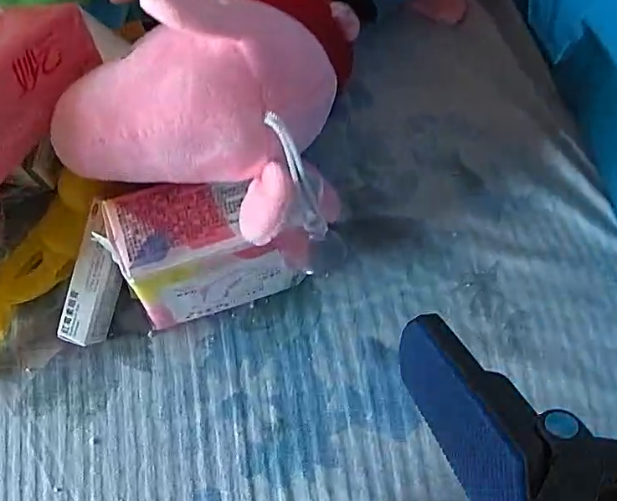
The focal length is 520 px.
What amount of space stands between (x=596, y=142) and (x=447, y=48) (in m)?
0.13

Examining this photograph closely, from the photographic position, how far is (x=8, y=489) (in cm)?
21.6

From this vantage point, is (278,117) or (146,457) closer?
(278,117)

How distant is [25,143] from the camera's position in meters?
0.20

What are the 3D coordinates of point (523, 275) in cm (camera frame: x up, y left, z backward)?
(-1.8, -12.2, -27.3)

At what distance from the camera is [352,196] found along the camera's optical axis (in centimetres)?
29.9

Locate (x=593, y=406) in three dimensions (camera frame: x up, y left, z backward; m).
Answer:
(-0.086, -0.155, -0.235)

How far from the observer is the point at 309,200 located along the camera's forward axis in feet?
0.69

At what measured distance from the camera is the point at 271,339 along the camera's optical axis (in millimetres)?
260

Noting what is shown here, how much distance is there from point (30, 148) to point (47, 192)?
0.06 metres

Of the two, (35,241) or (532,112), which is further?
(532,112)

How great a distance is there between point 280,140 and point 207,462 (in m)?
0.15

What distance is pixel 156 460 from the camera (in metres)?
0.23

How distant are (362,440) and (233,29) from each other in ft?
0.63

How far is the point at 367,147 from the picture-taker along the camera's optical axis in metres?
0.31

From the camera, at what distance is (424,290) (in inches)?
10.69

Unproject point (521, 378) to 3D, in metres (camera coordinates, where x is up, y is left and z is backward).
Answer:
(-0.068, -0.113, -0.246)

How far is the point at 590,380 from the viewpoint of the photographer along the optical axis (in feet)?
0.80

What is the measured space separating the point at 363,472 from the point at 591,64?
25.8 centimetres

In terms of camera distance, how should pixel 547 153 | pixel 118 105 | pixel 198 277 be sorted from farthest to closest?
pixel 547 153, pixel 198 277, pixel 118 105

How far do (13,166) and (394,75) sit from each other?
0.831 feet

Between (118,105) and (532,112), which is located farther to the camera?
(532,112)

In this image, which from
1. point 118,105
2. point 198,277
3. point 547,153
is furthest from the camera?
point 547,153
